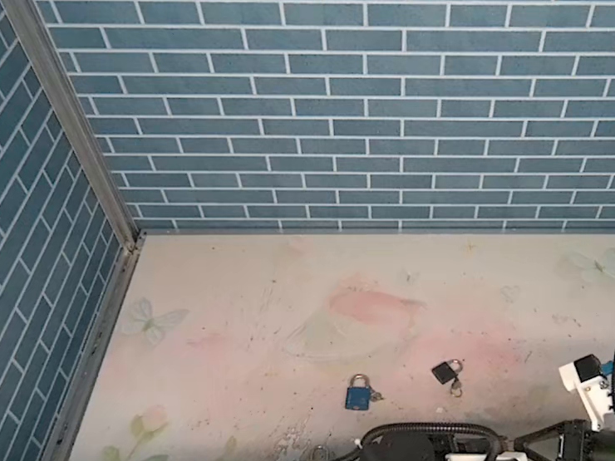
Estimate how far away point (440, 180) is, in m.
1.179
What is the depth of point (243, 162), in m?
1.136
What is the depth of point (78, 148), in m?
1.086
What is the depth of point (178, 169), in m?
1.154
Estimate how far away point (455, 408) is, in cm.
98.9
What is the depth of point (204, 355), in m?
1.055
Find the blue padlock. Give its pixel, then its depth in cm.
(357, 395), 99.2 cm
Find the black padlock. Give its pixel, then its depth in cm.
(445, 372), 102.3 cm
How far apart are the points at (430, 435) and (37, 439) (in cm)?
65.4
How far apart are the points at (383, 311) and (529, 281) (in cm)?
28.8
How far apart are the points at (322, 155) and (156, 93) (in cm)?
29.6
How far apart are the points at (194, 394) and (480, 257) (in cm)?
59.4
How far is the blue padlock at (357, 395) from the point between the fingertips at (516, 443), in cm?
31.3
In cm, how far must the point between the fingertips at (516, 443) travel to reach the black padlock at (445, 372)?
27.4
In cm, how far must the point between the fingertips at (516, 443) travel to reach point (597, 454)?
11.1
